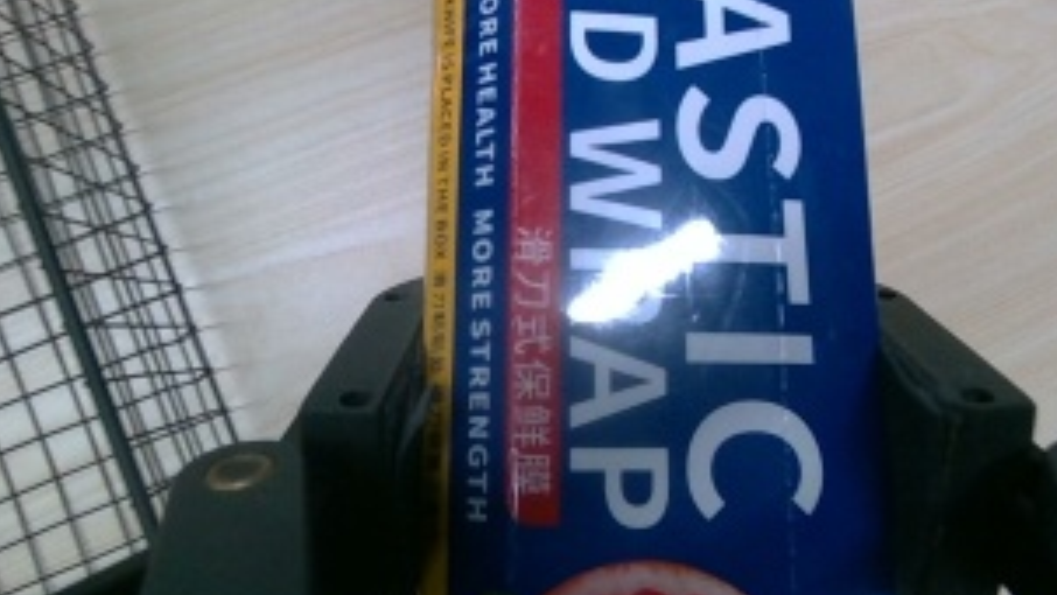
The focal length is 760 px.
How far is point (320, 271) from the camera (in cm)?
23.5
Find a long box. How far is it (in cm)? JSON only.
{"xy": [656, 572], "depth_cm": 6.9}
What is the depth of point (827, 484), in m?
0.07
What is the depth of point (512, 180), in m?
0.07
